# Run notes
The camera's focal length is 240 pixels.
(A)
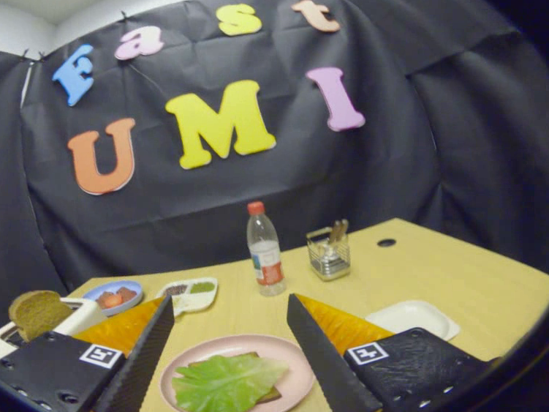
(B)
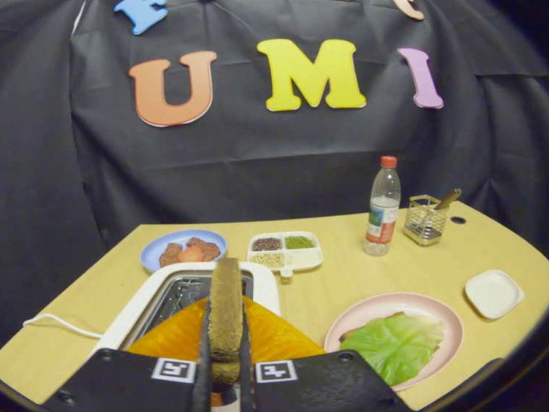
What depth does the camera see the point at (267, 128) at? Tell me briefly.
About 732 millimetres.
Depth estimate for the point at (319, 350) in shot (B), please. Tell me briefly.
Close to 79 millimetres.
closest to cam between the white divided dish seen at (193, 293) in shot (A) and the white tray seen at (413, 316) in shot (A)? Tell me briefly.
That's the white tray.
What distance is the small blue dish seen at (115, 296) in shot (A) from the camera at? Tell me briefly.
492 millimetres from the camera.
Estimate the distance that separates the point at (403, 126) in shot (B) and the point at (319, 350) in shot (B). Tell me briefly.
Straight line: 926 millimetres.
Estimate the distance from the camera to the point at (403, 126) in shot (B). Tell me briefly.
Its depth is about 755 millimetres.
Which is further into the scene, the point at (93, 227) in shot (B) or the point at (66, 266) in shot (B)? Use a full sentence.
The point at (93, 227) in shot (B) is the more distant one.
